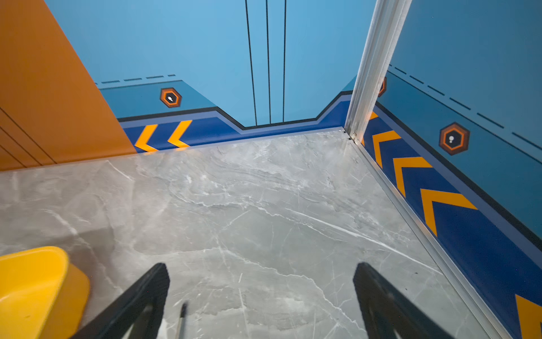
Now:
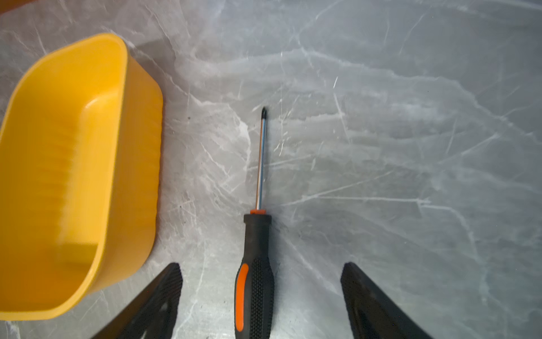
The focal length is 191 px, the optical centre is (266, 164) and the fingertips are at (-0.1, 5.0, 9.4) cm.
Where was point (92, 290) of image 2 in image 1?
out of view
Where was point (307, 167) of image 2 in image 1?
out of view
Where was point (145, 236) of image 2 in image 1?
out of view
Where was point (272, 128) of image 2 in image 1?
[189, 325]
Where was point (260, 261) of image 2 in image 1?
out of view
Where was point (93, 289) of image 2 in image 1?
out of view
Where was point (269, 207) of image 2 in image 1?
out of view
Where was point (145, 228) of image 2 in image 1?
out of view
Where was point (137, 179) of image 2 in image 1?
out of view
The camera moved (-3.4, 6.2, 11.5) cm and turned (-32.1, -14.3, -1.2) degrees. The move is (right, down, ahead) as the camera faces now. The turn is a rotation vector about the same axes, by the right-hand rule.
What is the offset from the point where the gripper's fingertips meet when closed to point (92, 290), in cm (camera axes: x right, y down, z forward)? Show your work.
Same point in image 1: out of view, so can't triangulate
Depth by eye ≈ 14.6 cm
Right of the camera ≈ -13.4 cm
Down from the camera ≈ 9.1 cm
From the fingertips = (right, down, depth) - fingertips = (-13.4, 9.1, 14.6) - (-0.1, 5.0, 9.4) = (-13.3, 4.1, 5.2) cm
Would the fingertips close on that exact spot? no
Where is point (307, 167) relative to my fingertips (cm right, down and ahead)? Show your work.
Same point in image 1: out of view, so can't triangulate
Depth by eye ≈ 18.2 cm
Right of the camera = (x - centre x) · depth / focal length = (307 - 266) · 18.2 / 191 = 3.9 cm
Down from the camera = (y - centre y) · depth / focal length = (167 - 164) · 18.2 / 191 = 0.3 cm
From the fingertips = (right, down, depth) - fingertips = (3.9, 0.3, 18.2) - (-0.1, 5.0, 9.4) = (4.0, -4.7, 8.8) cm
Would the fingertips close on that exact spot? no
